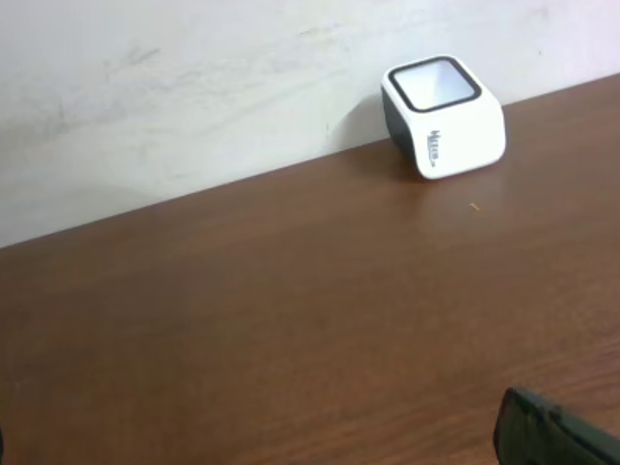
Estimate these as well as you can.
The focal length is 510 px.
Q1. For this image, determine the depth of pixel 288,8. Answer in a sentence.
A1. The camera depth at pixel 288,8 is 55.2 cm.

Q2. What's the distance from my viewpoint to pixel 432,3? Answer in a sentence.
A2. Pixel 432,3 is at a depth of 58.1 cm.

Q3. Report the depth value at pixel 271,464. Answer in a sentence.
A3. The estimated depth of pixel 271,464 from the camera is 28.0 cm.

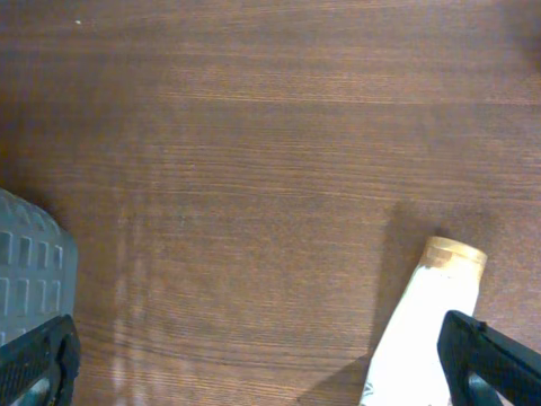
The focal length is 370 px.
Q4. For this image, determine the depth of pixel 395,128. Answer in a sentence.
A4. The camera depth at pixel 395,128 is 38.2 cm.

Q5. What's the distance from my viewpoint to pixel 53,325? Answer in a sentence.
A5. Pixel 53,325 is at a depth of 8.4 cm.

Q6. Report the depth value at pixel 37,195. Answer in a sentence.
A6. The estimated depth of pixel 37,195 from the camera is 40.3 cm.

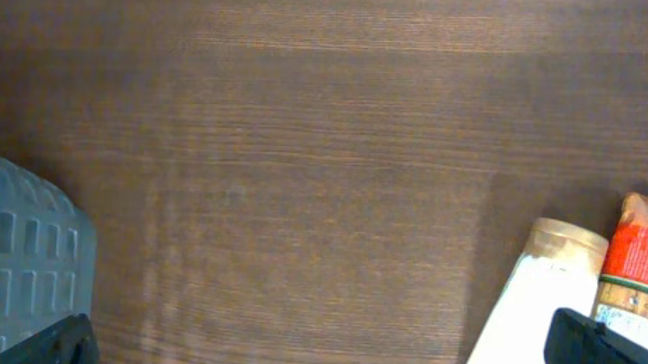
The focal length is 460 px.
Q7. For this image, determine the depth of pixel 602,63. Answer in a sentence.
A7. The camera depth at pixel 602,63 is 37.1 cm.

Q8. What's the distance from my viewpoint to pixel 155,218? Answer in a sentence.
A8. Pixel 155,218 is at a depth of 38.6 cm.

Q9. Report the depth value at pixel 139,182. Answer in a sentence.
A9. The estimated depth of pixel 139,182 from the camera is 39.6 cm.

